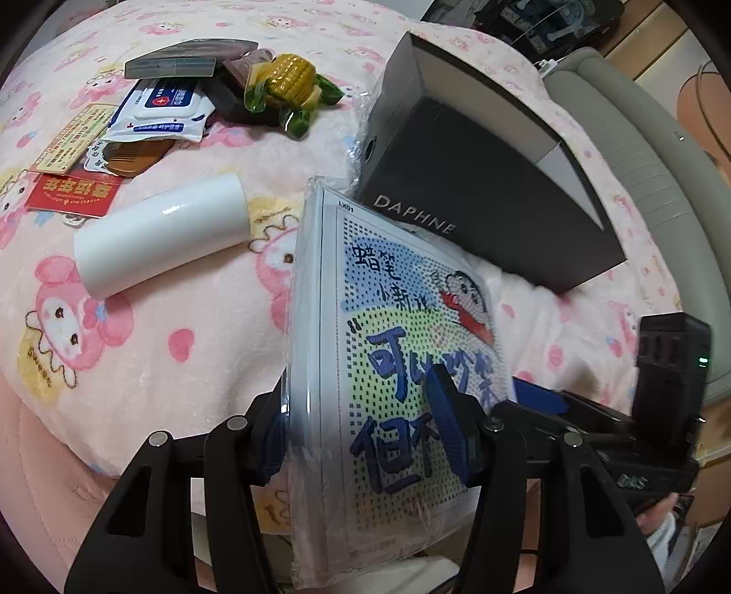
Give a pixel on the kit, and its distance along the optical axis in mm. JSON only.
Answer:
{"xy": [402, 366], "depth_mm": 121}

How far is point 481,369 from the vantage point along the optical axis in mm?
163

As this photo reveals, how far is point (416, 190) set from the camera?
19.2 centimetres

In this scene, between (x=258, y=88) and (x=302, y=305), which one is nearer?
(x=302, y=305)

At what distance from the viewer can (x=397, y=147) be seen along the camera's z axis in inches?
6.28

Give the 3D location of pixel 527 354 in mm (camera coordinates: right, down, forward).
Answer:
(143, 49, 212)

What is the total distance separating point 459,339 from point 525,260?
150 mm

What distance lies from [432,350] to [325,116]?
238mm

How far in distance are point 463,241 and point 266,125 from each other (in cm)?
20.3

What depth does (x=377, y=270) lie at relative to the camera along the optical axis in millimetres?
138

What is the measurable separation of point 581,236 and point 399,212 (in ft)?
0.578

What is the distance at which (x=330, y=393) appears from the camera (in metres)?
0.098

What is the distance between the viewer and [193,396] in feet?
0.386

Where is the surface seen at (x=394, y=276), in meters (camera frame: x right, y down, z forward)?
(0.015, -0.011, 0.144)

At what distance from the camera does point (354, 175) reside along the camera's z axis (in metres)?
0.218

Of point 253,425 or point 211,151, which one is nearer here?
point 253,425

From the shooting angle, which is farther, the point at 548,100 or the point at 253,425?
the point at 548,100

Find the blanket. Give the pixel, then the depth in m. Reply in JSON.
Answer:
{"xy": [182, 302], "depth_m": 0.131}

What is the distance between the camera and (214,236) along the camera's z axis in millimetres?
130
